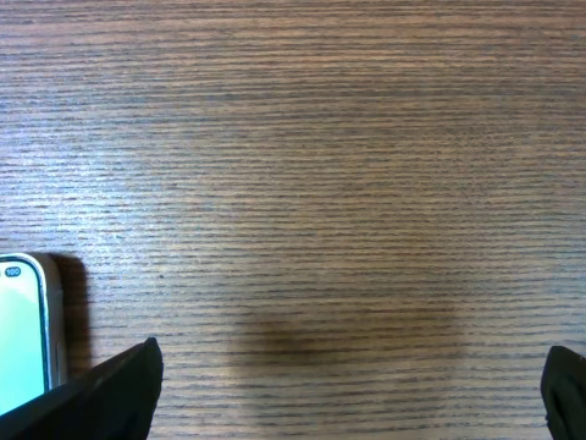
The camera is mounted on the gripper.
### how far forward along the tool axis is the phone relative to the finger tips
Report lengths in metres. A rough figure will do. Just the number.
0.01

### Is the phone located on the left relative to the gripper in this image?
yes

